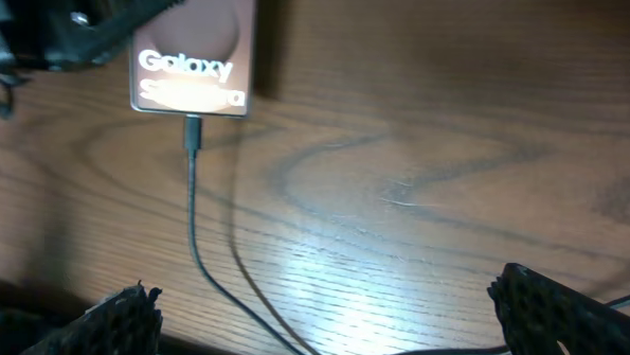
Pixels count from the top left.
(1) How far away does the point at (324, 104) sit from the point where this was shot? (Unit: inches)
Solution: 10.7
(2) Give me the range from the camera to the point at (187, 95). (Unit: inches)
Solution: 9.2
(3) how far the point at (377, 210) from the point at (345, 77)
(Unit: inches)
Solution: 4.1
